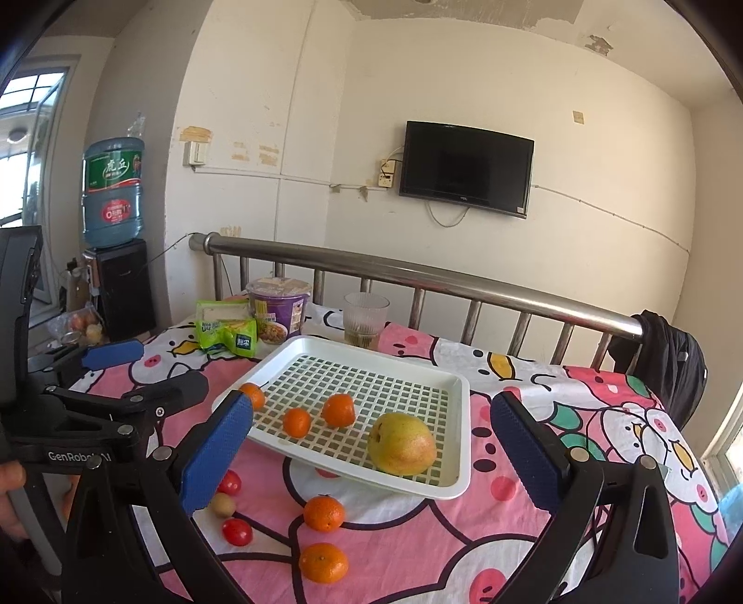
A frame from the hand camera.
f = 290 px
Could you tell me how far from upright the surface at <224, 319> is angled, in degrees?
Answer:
87°.
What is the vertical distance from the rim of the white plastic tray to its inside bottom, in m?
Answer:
0.028 m.
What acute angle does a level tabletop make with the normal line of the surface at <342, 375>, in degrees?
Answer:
89°.
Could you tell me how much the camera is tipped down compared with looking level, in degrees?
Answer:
20°.
